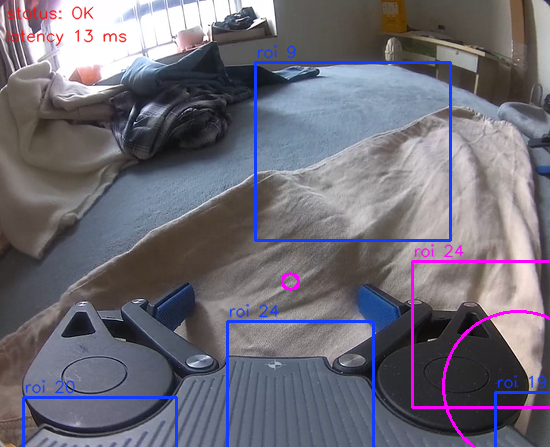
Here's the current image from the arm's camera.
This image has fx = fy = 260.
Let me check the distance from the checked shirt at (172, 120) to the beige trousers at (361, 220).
Looks like 28.7 cm.
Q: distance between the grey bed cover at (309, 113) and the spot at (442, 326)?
That's roughly 38.7 cm.
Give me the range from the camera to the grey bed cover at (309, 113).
Roughly 39.6 cm.
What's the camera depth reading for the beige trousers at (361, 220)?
Somewhere near 17.2 cm.
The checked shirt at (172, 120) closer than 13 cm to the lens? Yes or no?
no
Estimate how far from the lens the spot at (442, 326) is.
It's 8.1 cm away.
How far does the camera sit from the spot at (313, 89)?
Depth: 52.5 cm.
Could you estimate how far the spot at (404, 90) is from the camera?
Its depth is about 50.9 cm.
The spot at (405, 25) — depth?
About 113.1 cm.
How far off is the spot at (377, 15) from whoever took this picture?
Its depth is about 121.3 cm.
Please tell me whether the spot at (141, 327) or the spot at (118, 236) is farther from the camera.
The spot at (118, 236) is farther.
